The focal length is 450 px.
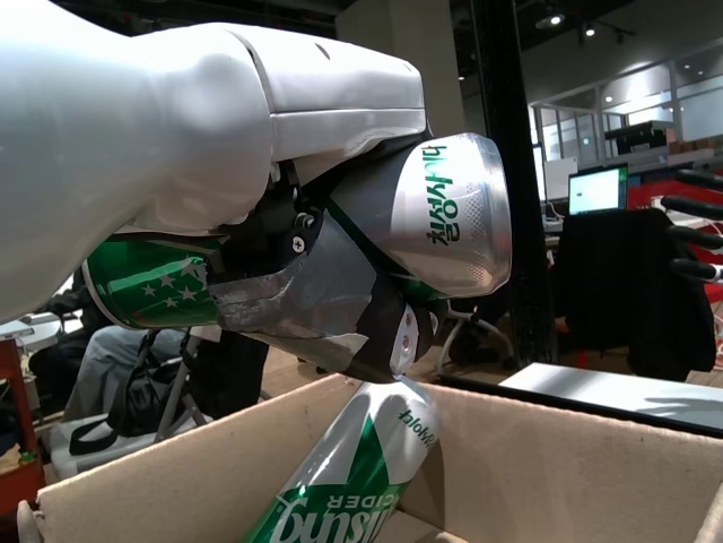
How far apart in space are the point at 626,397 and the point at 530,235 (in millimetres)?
201

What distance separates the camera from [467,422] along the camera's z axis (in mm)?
256

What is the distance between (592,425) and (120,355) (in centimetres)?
192.6

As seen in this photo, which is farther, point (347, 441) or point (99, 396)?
point (99, 396)

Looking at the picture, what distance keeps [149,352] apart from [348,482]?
1.534 meters

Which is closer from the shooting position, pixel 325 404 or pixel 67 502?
pixel 67 502

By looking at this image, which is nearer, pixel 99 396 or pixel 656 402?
pixel 656 402

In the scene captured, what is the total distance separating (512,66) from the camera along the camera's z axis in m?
0.495

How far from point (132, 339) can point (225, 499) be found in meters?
1.769

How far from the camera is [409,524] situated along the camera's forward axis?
0.301 m

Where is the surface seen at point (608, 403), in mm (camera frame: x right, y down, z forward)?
(209, 116, 394)

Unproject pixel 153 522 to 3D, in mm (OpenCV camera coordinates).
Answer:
(-111, 127, 227)

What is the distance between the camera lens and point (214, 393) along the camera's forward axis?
4.253 feet

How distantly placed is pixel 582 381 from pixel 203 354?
1.085 metres

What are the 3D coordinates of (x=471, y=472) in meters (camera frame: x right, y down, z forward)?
(0.058, 0.116, 0.260)

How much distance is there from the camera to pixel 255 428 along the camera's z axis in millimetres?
271

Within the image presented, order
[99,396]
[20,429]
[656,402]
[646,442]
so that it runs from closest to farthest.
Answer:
[646,442] → [656,402] → [20,429] → [99,396]

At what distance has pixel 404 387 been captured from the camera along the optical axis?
0.250 meters

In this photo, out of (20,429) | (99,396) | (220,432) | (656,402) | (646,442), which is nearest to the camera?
(646,442)

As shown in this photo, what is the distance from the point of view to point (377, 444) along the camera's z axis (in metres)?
0.223

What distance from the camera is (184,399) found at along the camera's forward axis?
1.210 m

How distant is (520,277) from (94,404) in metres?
1.860

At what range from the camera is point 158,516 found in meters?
0.229
